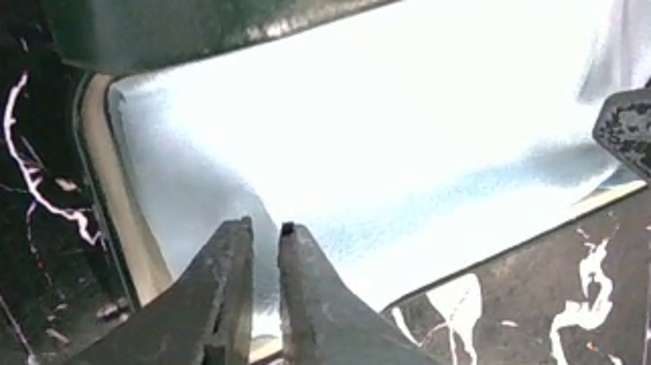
lateral correction for the light blue cloth at x=418, y=130 ... 32 mm right
the light blue cloth at x=418, y=130 offset from the fingertips along pointing direction ... 29 mm
